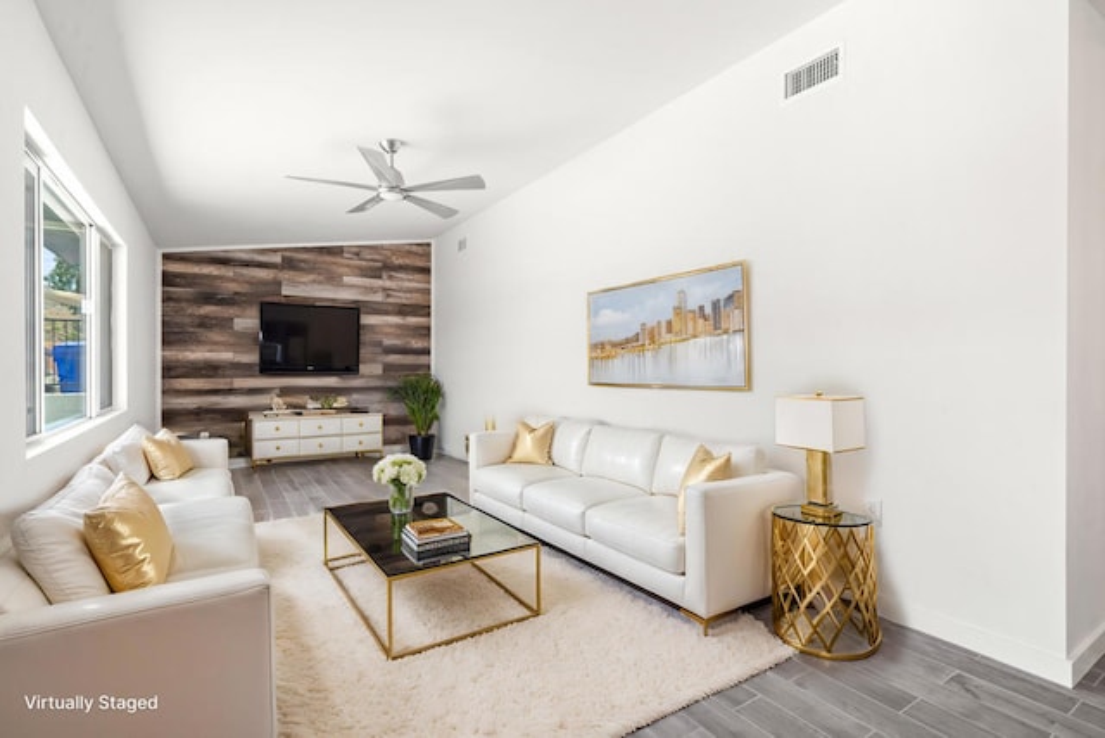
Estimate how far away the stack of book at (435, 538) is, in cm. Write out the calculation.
Edge pixels: (401, 545), (471, 536)
Real size ≈ 33.2 cm
Size in pixels = √((471 - 401)² + (545 - 536)²) = 71 px
Focal length ≈ 560 px
Depth = focal length · real size / size in pixels = 560 · 33.2 / 71 = 261.9 cm
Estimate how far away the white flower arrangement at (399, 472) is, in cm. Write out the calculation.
Edge pixels: (372, 467), (426, 470)
Real size ≈ 29.7 cm
Size in pixels = √((426 - 372)² + (470 - 467)²) = 54 px
Depth = focal length · real size / size in pixels = 560 · 29.7 / 54 = 308.0 cm
